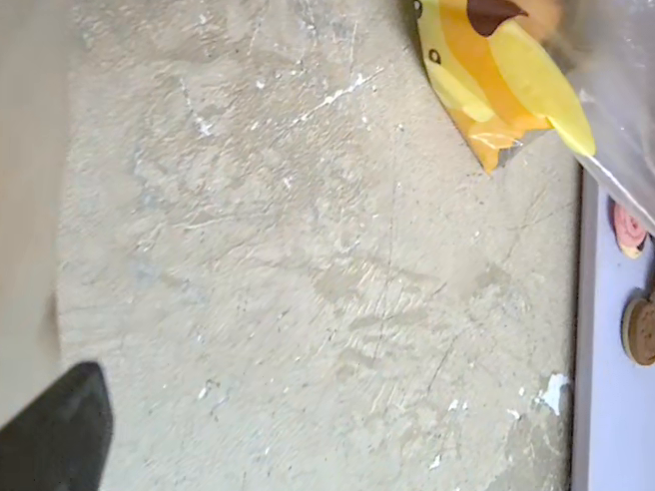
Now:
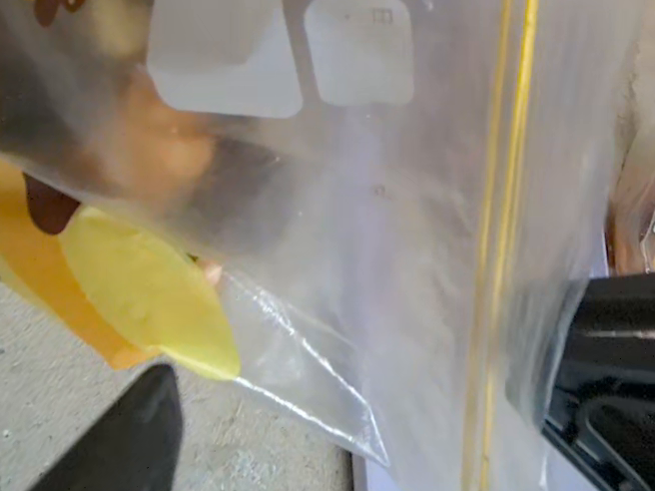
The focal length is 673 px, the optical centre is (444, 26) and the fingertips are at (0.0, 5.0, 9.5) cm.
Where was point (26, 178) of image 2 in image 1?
out of view
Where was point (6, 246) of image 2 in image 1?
[452, 39]
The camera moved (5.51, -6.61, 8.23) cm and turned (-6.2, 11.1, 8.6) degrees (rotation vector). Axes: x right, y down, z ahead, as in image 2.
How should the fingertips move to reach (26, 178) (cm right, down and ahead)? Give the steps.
Match in image 1: out of view, so can't triangulate
Depth by eye ≈ 14.3 cm
Right of the camera ≈ -8.9 cm
Down from the camera ≈ 3.0 cm
From the fingertips = (right, down, depth) − fingertips = (-8.9, 3.0, 14.3) − (0.0, 5.0, 9.5) = (-8.9, -2.0, 4.8) cm
Between the fingers? no
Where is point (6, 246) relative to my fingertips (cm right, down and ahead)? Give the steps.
Match in image 1: (452, 39)
Lens distortion: small
Corrected for the turn = (452, 39) rotated by (6.2, -11.1, -8.6) degrees = (317, -26)
Disparity in x = 317 − 6 = 311 px
Pixels from centre = 317 − 444 = -127 px
Depth = (focal length × move right − pixels from centre × move ahead) / disparity = (673 × 5.51 − (-127) × 8.23) / 311 = (3708.23 − (-1045.21)) / 311 = 4753.44 / 311 = 15.3 cm
Right of the camera ≈ -10.0 cm
Down from the camera ≈ 4.7 cm
From the fingertips = (right, down, depth) − fingertips = (-10.0, 4.7, 15.3) − (0.0, 5.0, 9.5) = (-10.0, -0.3, 5.8) cm
Between the fingers? no
